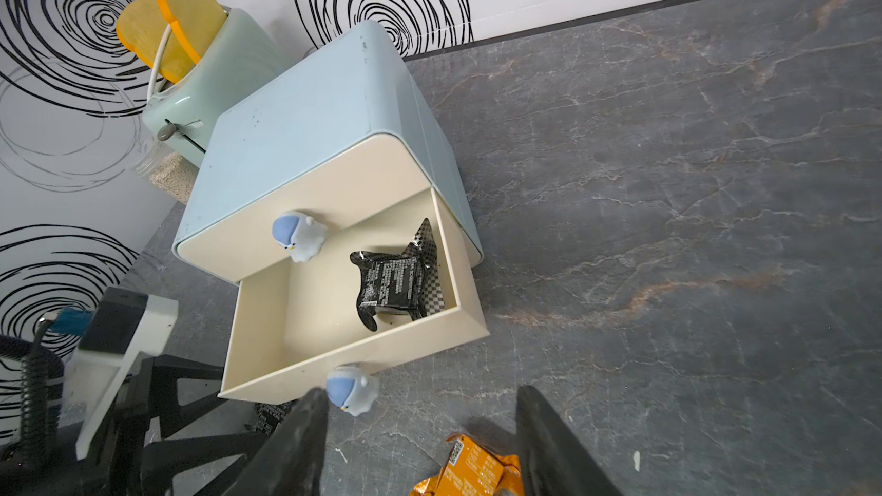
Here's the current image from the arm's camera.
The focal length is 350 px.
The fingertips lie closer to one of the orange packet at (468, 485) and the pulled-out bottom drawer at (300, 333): the orange packet.
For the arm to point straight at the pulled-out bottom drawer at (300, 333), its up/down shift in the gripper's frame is 123 mm down.
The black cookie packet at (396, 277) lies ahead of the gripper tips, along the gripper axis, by 129 mm.
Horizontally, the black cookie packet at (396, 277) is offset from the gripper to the left.
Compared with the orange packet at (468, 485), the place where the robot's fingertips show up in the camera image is higher.
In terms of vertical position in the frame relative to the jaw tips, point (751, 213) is further up.
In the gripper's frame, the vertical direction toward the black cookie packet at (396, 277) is down.
